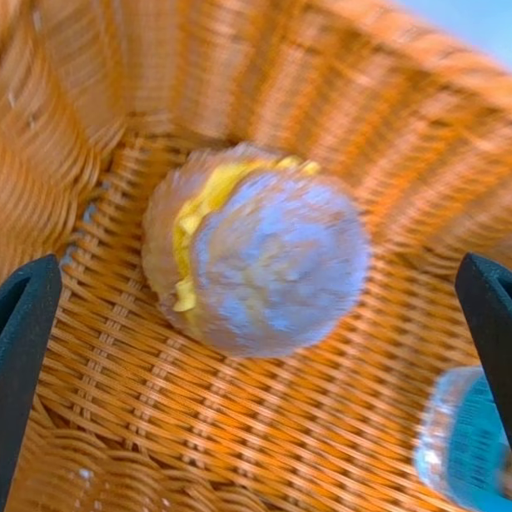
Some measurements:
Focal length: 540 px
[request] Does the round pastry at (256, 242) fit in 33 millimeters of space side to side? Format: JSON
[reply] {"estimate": false}
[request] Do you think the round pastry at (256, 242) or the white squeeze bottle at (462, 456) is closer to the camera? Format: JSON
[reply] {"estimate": "round pastry"}
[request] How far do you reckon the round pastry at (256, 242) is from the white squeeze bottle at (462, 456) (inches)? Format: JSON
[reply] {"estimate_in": 4}
